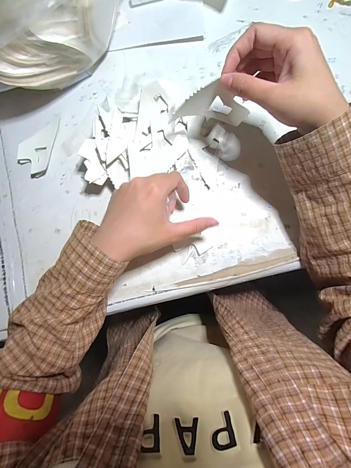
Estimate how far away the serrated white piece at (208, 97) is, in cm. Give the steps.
Edges: (173, 114), (249, 113)
Real size ≈ 8.2 cm
Size in the image = √((249 − 173)² + (114 − 113)²) = 76 px
Focal length ≈ 240 px
Distance from the camera = focal length × real size / size in the image = 240 × 8.2 / 76 = 25.9 cm
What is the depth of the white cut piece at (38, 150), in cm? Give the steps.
Edges: (56, 116), (39, 177)
Real size ≈ 9.3 cm
Size in the image = √((56 − 39)² + (177 − 116)²) = 63 px
Distance from the camera = focal length × real size / size in the image = 240 × 9.3 / 63 = 35.4 cm
